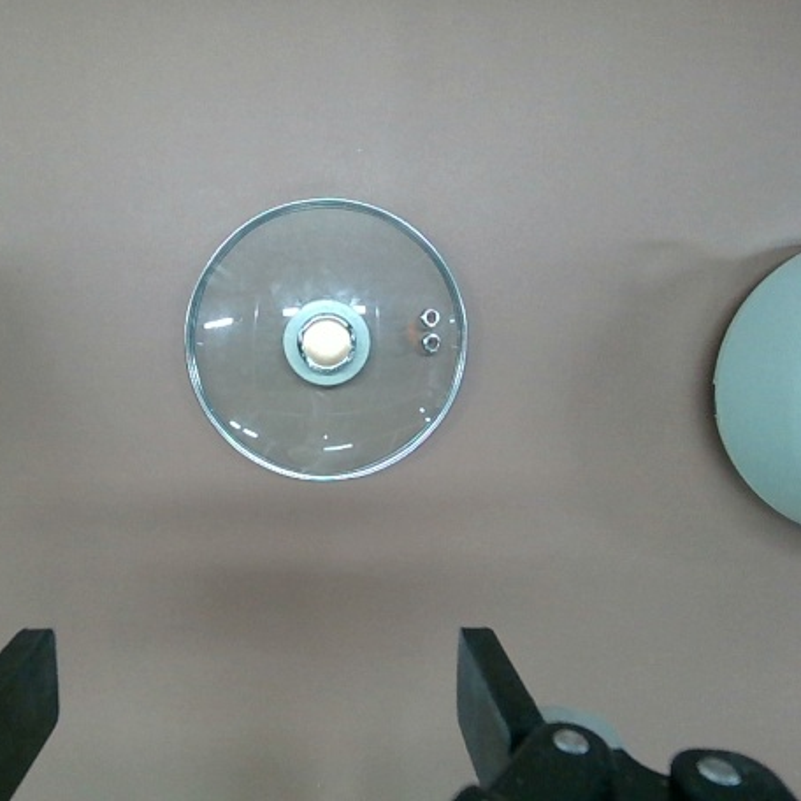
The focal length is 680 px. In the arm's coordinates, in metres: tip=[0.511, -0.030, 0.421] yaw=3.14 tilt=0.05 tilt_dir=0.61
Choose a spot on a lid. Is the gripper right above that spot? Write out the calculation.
Lid: at (325, 331)
Going straight down, the gripper lands at: (309, 402)
Gap right in the picture ≈ 0.015 m
Gap up in the picture ≈ 0.063 m
Picture right, in the arm's axes = (cos(yaw), sin(yaw)) = (cos(3.14), sin(3.14)) = (-1.000, 0.002)
Picture up, in the arm's axes = (-sin(yaw), cos(yaw)) = (-0.002, -1.000)
Move = gap right · picture right + gap up · picture up = 0.015 · (-1.000, 0.002) + 0.063 · (-0.002, -1.000) = (-0.015, -0.063) m
Target = tip + move = (0.511, -0.030) + (-0.015, -0.063) = (0.496, -0.093) m
Distance to move = √((-0.015)² + (-0.063)²) = 0.065 m
Lined up (within 0.02 m)? 0.065 ≥ 0.02, so no
